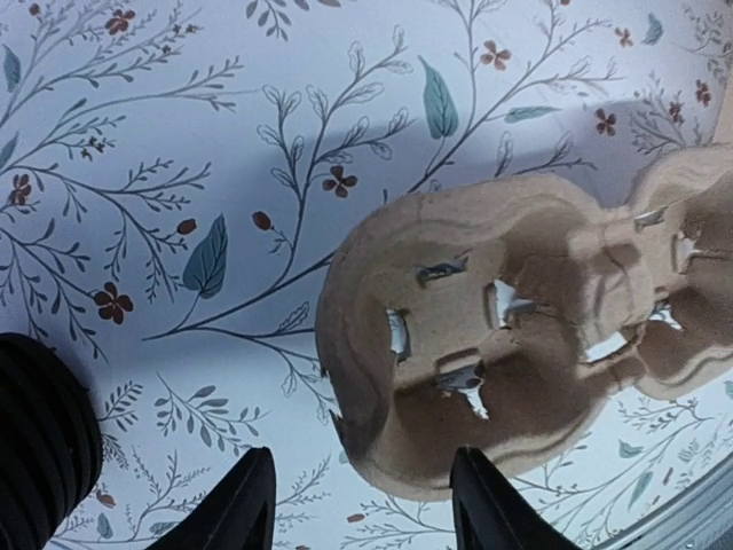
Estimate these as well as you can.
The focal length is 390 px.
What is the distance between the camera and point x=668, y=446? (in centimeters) Looks like 18.3 cm.
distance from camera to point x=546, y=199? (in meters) About 0.108 m.
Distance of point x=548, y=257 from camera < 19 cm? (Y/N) Y
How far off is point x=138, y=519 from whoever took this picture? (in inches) Maybe 6.3 in.
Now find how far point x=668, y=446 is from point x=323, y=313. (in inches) Somewhere around 9.7 in.
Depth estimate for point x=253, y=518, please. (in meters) That's 0.079 m.
